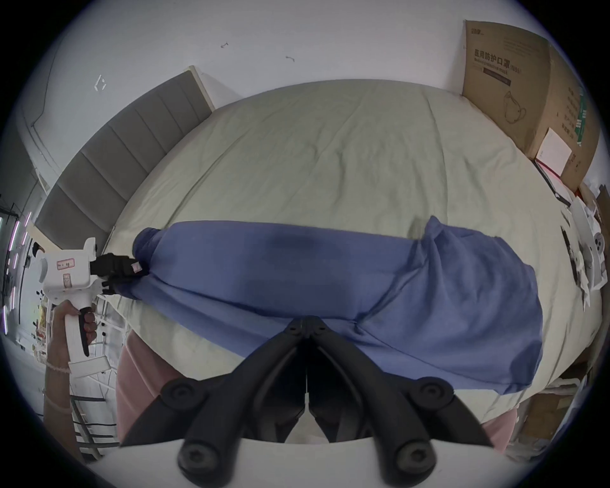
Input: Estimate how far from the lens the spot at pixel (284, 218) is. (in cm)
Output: 24 cm.
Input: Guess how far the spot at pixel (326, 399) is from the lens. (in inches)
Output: 3 in.
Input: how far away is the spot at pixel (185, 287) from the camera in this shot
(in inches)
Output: 7 in.
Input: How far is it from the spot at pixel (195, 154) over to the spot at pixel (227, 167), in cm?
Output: 24 cm.
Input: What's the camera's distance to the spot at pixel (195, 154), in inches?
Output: 18 in.
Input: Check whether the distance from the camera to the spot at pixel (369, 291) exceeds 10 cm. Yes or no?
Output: Yes.
